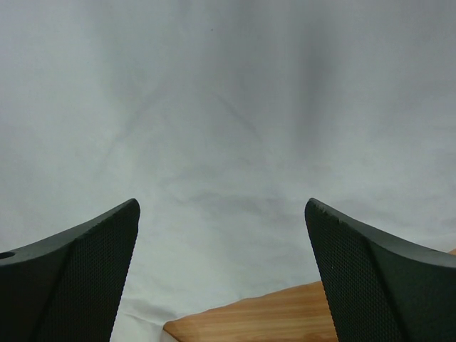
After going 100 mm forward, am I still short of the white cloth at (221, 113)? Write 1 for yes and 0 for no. 0
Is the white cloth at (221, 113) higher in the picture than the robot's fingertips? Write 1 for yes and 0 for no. 1
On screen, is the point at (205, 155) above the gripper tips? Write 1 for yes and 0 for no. 1
